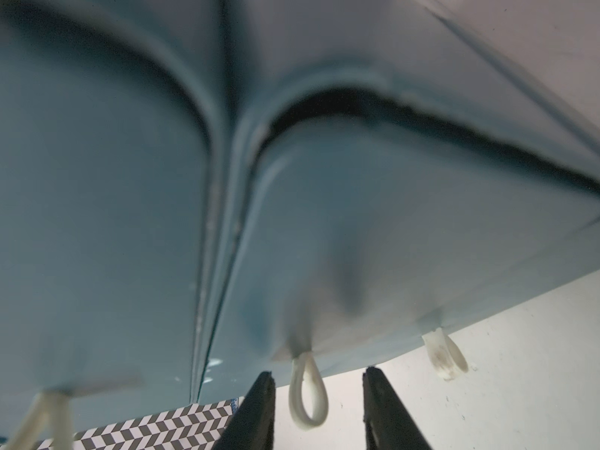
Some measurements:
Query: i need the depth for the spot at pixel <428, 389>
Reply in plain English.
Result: I'd say 174 mm.
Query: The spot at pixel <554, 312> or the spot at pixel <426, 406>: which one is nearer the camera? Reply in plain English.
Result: The spot at pixel <554, 312>.
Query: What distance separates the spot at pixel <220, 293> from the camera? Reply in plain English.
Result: Roughly 59 mm from the viewpoint.
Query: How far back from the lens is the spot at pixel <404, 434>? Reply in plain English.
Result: I'd say 61 mm.
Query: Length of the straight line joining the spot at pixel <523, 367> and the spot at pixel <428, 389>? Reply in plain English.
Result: 66 mm
